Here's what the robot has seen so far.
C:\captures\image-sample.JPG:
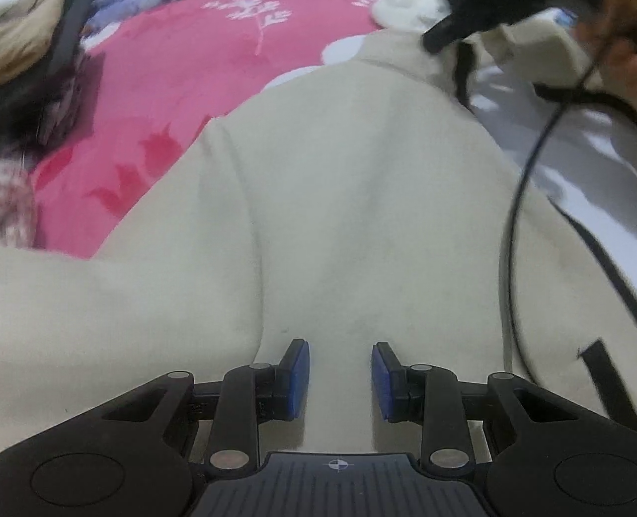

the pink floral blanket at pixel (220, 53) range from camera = 35.9 cm.
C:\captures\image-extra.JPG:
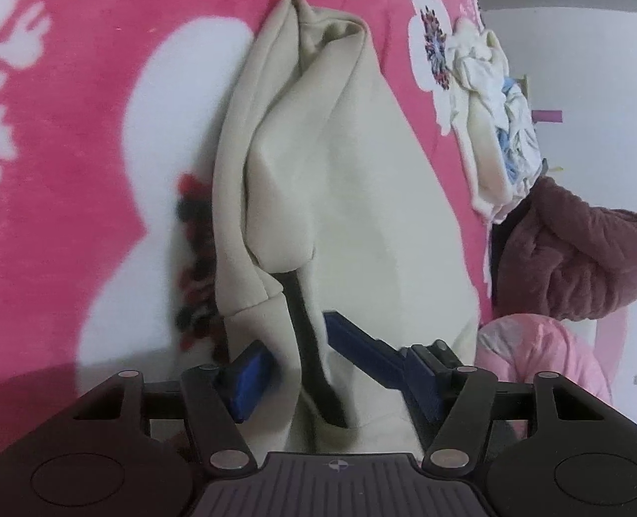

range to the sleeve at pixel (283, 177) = 16.4 cm.
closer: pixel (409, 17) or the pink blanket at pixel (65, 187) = The pink blanket at pixel (65, 187).
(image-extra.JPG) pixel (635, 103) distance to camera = 135.3 cm.
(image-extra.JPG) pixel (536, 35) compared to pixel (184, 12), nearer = Pixel (184, 12).
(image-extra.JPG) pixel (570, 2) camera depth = 116.3 cm.
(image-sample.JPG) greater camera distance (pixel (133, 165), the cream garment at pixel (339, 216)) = Pixel (133, 165).
